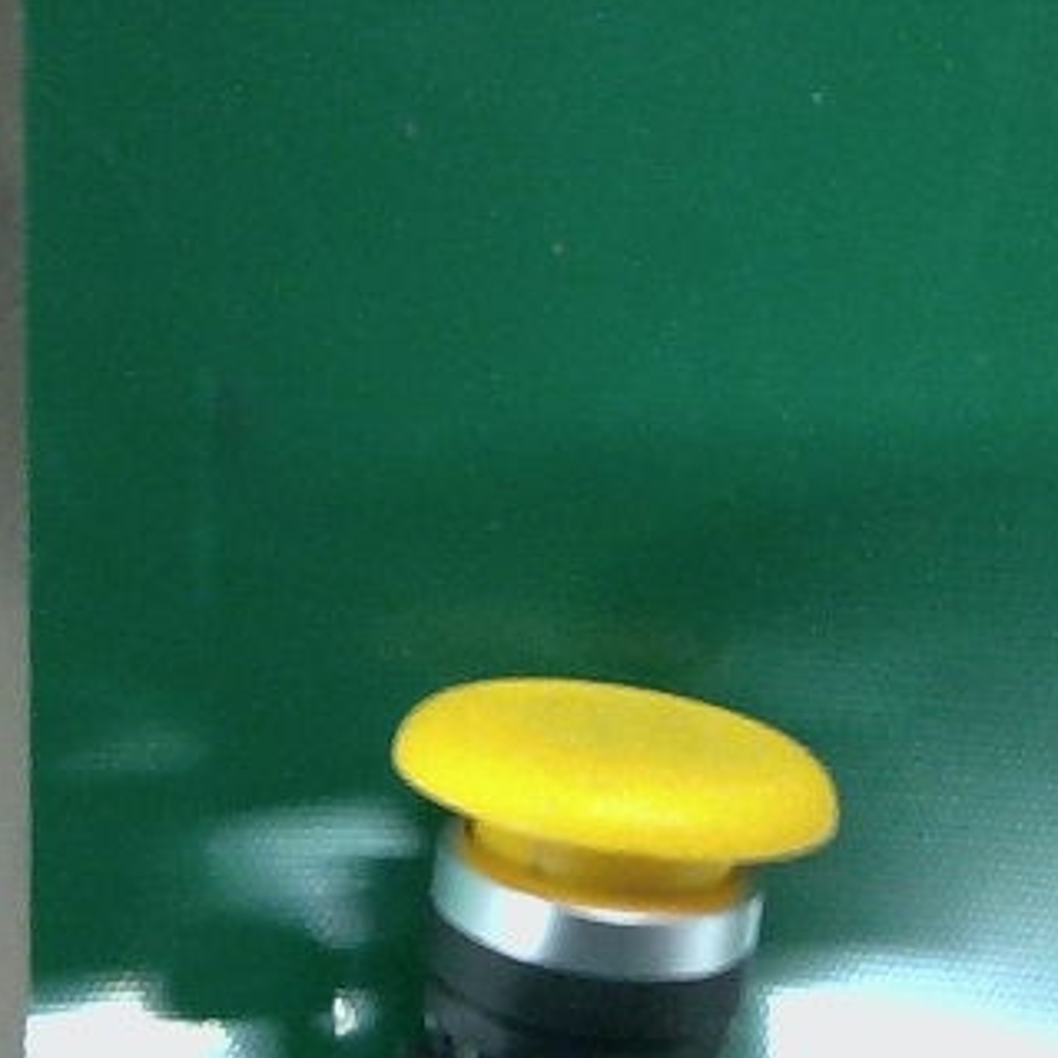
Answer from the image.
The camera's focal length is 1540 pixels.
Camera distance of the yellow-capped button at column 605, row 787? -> 0.133 m
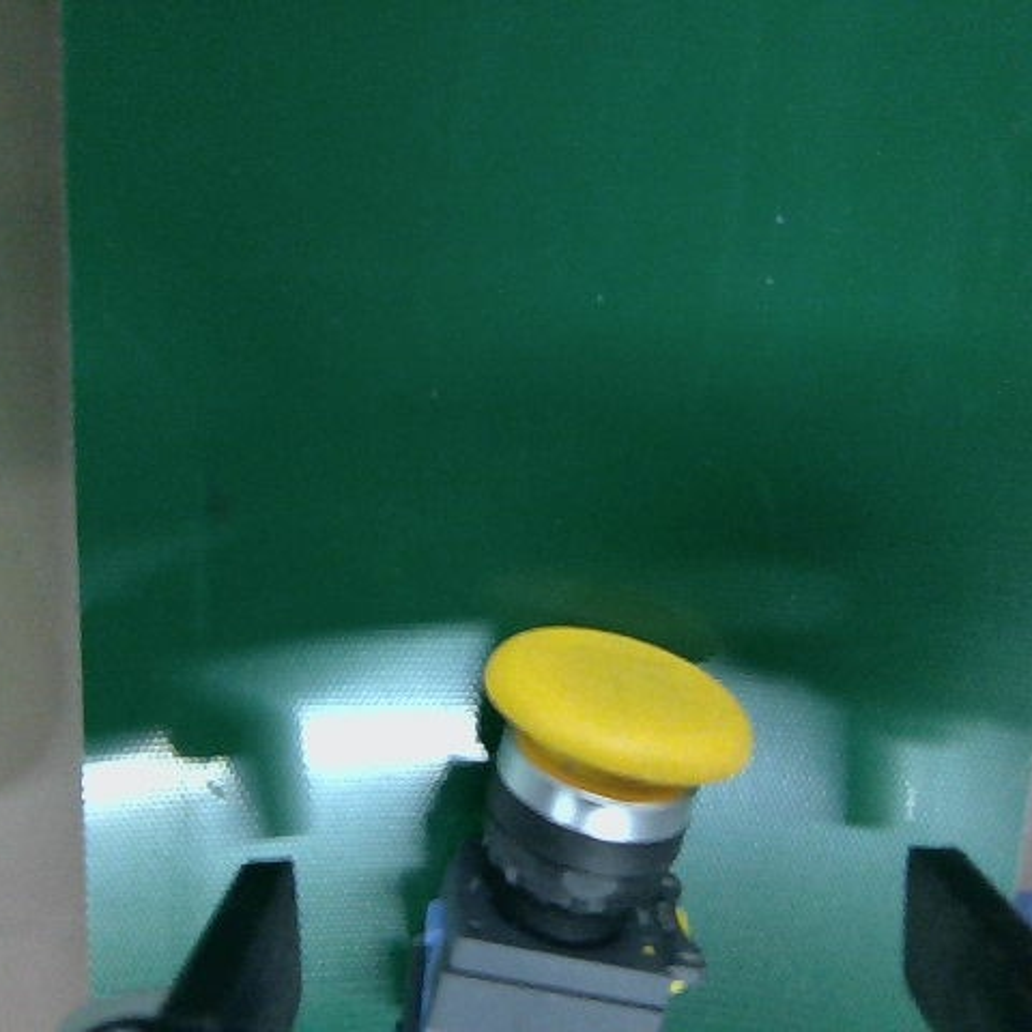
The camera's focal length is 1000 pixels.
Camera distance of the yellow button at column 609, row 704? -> 0.138 m
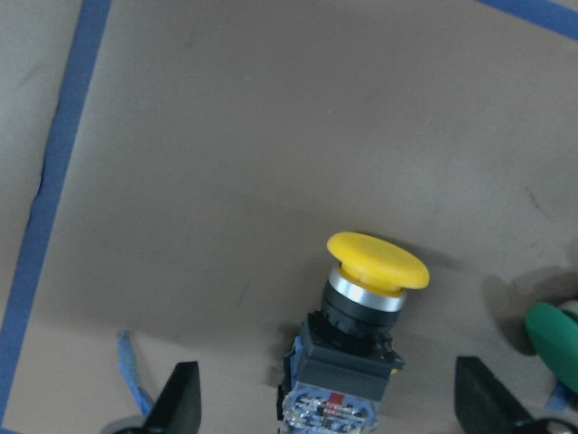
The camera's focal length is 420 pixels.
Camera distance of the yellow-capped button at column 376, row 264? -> 0.145 m
